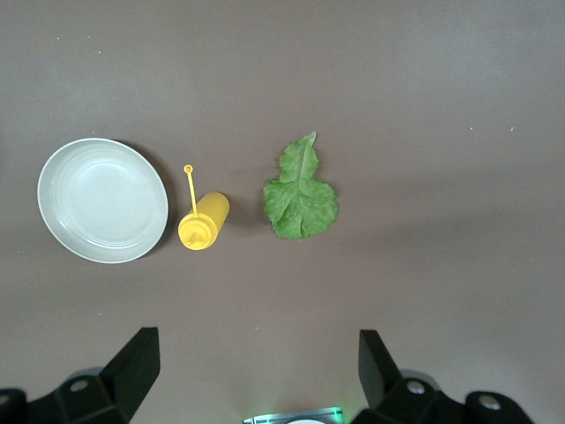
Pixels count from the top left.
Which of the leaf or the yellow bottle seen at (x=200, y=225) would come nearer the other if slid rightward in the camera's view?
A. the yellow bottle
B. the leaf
A
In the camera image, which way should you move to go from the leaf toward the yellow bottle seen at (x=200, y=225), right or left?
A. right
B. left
B
